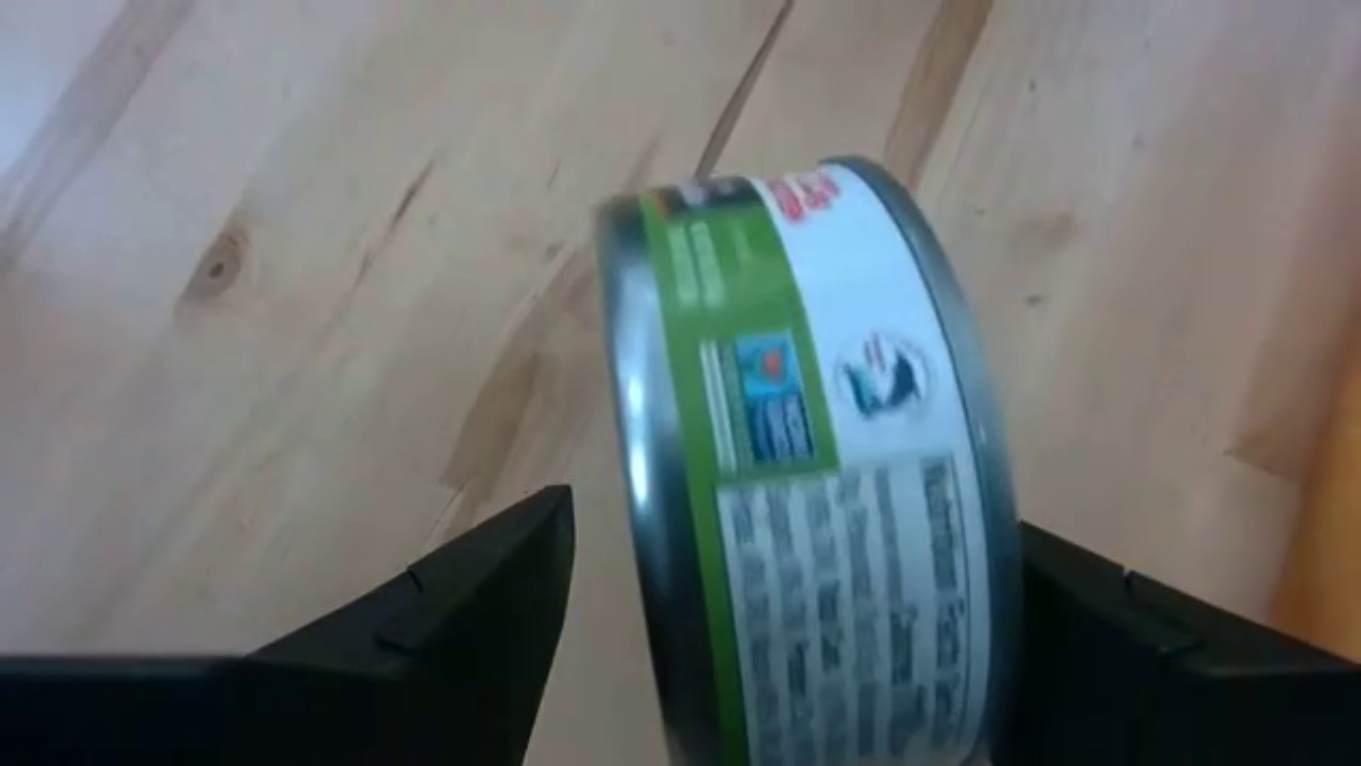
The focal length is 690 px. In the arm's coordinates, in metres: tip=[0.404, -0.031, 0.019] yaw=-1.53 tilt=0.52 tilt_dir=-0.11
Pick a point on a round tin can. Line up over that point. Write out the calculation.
Round tin can: at (819, 479)
Where the gripper would land: (749, 510)
Offset right in the picture ≈ 0.000 m
Offset up in the picture ≈ 0.003 m
Picture right, in the arm's axes = (cos(yaw), sin(yaw)) = (cos(-1.53), sin(-1.53)) = (0.041, -0.999)
Picture up, in the arm's axes = (-sin(yaw), cos(yaw)) = (0.999, 0.041)
Move = offset right * picture right + offset up * picture up = 0.000 * (0.041, -0.999) + 0.003 * (0.999, 0.041) = (0.003, 0.000) m
New position = tip + move = (0.404, -0.031) + (0.003, 0.000) = (0.407, -0.031) m
Length of the move = sqrt(0.003^2 + 0.000^2) = 0.003 m
Lined up before the move (within 0.02 m)? 0.003 < 0.02, so yes
